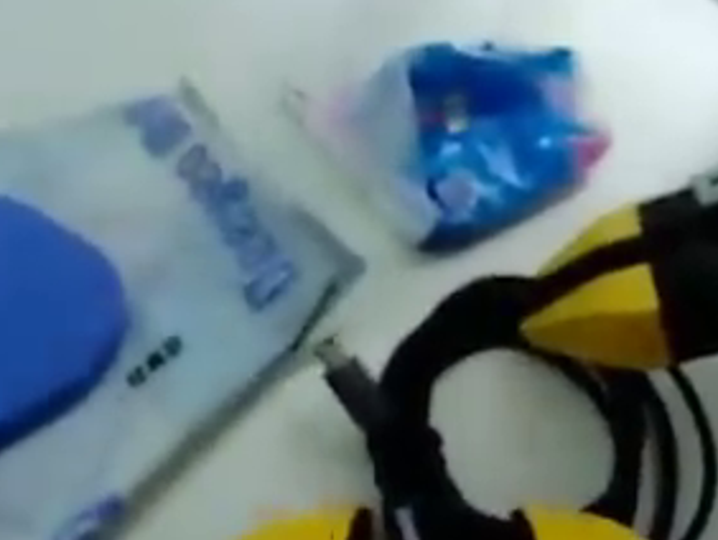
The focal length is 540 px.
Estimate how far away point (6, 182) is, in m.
0.119
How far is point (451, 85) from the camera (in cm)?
20.2
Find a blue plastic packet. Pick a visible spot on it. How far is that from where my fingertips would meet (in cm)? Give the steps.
Where the fingertips would meet: at (426, 490), depth ≈ 12.4 cm
Blue plastic packet: at (479, 141), depth ≈ 21.2 cm
Ahead = object depth - fingertip depth = 21.2 - 12.4 = 8.8 cm
Right of the fingertips ≈ 2.0 cm
Down from the fingertips ≈ -10.7 cm
Total distance = √(ahead² + right² + down²) = √(8.8² + 2.0² + (-10.7)²) = 14.0 cm
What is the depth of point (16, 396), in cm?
9.3
